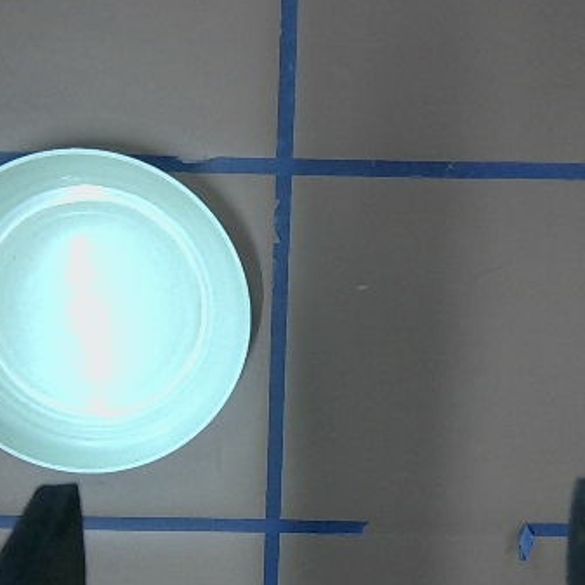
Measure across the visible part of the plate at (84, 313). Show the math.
Physical size ~ 19.7 cm
Opposite edges: (83, 150), (83, 471)
Size in pixels = 471 - 150 = 321 px
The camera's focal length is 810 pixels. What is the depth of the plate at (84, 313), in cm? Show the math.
Distance from the camera = focal length * physical size / size in pixels = 810 * 19.7 / 321 = 49.7 cm
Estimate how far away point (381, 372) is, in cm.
51.4
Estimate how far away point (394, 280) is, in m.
0.50
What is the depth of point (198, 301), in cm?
49.4
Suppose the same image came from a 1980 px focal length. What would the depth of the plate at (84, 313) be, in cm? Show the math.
Distance from the camera = focal length * physical size / size in pixels = 1980 * 19.7 / 321 = 121.5 cm
